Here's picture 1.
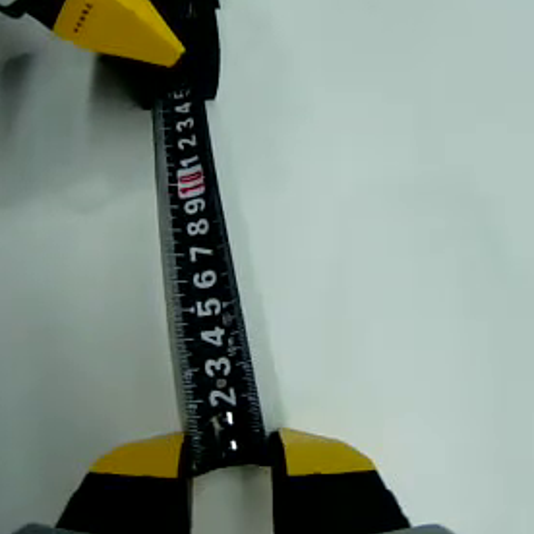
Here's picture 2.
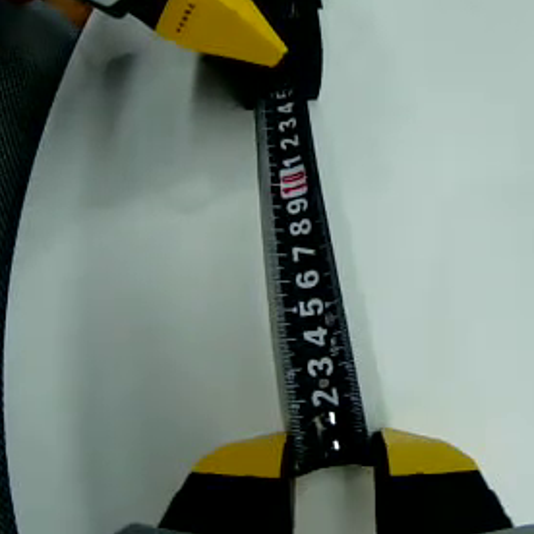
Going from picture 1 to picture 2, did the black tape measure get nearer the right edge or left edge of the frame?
Right edge.
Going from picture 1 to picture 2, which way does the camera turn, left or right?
Left.
